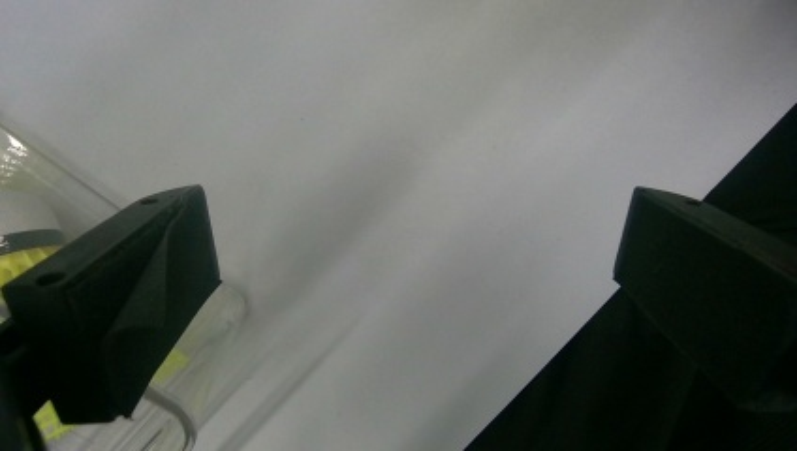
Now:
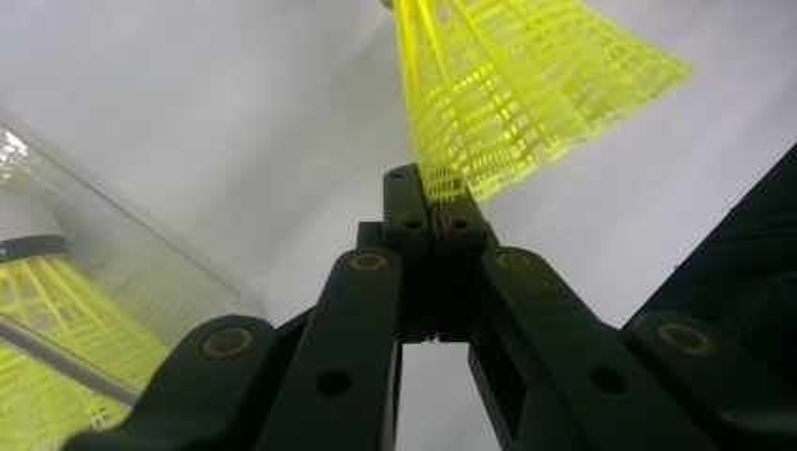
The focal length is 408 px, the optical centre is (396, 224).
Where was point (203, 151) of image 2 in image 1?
[190, 153]
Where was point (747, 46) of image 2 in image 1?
[707, 55]
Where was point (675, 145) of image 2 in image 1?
[639, 149]
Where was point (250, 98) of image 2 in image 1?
[233, 104]
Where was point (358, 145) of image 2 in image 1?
[334, 148]
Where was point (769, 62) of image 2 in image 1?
[729, 71]
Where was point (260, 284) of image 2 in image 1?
[243, 277]
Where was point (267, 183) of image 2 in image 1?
[250, 183]
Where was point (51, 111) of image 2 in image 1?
[50, 116]
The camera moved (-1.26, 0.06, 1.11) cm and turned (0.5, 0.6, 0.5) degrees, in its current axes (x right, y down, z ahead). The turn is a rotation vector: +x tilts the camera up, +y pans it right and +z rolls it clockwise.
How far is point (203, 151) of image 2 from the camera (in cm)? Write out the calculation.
Match in image 1: (190, 153)
Lens distortion: small
Corrected for the turn = (190, 153) rotated by (-0.5, -0.6, -0.5) degrees = (184, 158)
Disparity in x = 184 - 203 = -19 px
Pixels from centre = 184 - 396 = -212 px
Depth = (focal length × move right - pixels from centre × move ahead) / disparity = (408 × (-1.26) - (-212) × 1.11) / (-19) = (-514.08 - (-235.32)) / (-19) = -278.76 / (-19) = 14.7 cm
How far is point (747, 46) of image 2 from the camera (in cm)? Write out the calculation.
Match in image 1: (707, 55)
Lens distortion: small
Corrected for the turn = (707, 55) rotated by (-0.5, -0.6, -0.5) degrees = (698, 58)
Disparity in x = 698 - 747 = -49 px
Pixels from centre = 698 - 396 = 302 px
Depth = (focal length × move right - pixels from centre × move ahead) / disparity = (408 × (-1.26) - 302 × 1.11) / (-49) = (-514.08 - 335.22) / (-49) = -849.3 / (-49) = 17.3 cm
